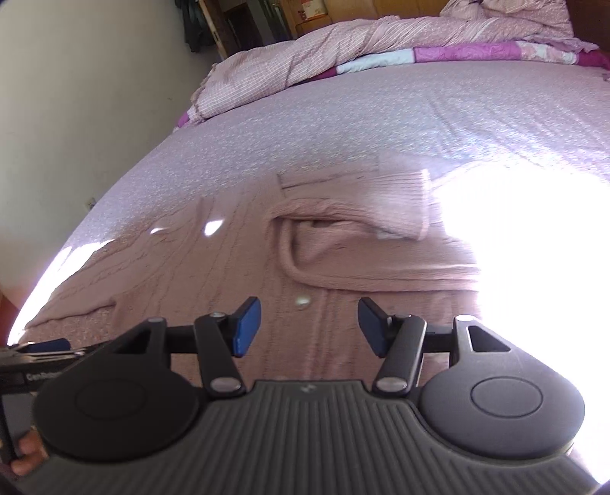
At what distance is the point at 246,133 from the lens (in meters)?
0.602

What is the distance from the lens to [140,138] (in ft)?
6.294

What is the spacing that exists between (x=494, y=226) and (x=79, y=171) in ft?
7.089

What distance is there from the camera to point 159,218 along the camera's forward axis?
420 millimetres

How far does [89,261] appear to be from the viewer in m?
0.409

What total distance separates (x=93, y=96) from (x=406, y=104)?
2.174 metres

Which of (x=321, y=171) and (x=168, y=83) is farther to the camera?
(x=168, y=83)

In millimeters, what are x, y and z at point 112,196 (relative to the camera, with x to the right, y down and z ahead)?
(-568, -116, 666)

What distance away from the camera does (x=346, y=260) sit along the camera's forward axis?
9.06 inches

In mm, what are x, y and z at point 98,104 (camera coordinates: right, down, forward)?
(-1578, -993, 1503)

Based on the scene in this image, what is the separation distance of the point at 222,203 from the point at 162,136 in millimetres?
2277

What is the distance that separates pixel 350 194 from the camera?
0.983ft

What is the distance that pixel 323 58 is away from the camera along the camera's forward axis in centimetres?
84.3

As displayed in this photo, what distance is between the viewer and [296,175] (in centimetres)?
37.2

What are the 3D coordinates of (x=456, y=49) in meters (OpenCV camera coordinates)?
(0.497, -0.640, 0.714)

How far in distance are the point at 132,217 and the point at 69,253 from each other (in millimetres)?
236

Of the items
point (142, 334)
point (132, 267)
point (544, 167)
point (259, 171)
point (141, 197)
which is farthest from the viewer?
point (141, 197)

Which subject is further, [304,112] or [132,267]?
[304,112]

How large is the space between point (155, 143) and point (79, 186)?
0.824m

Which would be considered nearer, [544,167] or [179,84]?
[544,167]

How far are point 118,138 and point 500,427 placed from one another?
2393 millimetres

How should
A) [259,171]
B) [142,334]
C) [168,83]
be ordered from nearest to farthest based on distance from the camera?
[142,334], [259,171], [168,83]

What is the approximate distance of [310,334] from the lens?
0.621 ft
